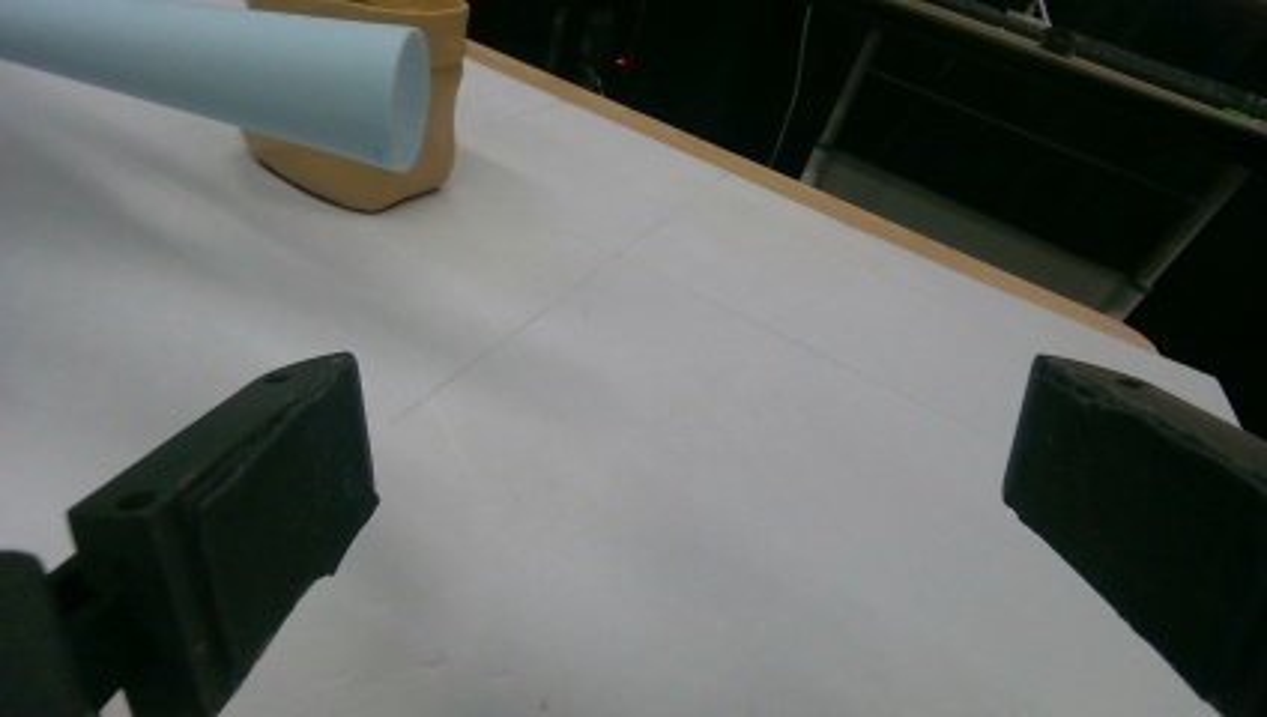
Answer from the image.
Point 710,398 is 0 inches above the work surface.
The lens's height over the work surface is 5 inches.
